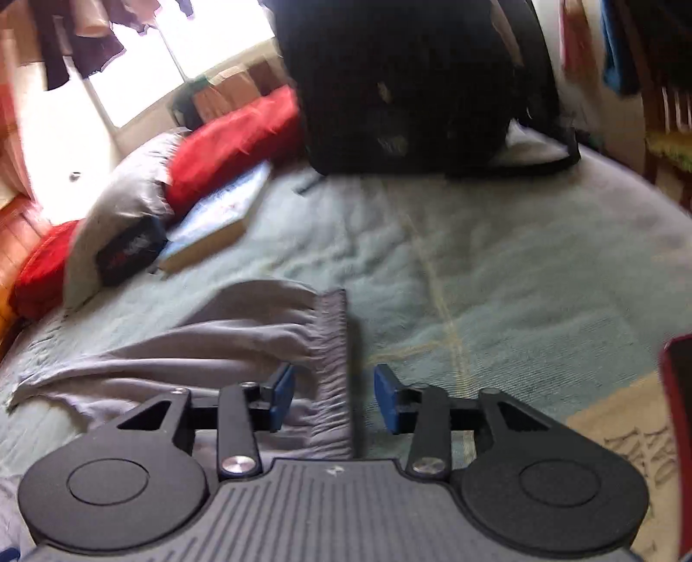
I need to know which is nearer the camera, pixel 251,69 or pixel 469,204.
pixel 469,204
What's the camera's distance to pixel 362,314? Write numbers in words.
twenty-three centimetres
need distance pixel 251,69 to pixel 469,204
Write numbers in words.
one hundred sixty-six centimetres
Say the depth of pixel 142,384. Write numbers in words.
twenty-four centimetres
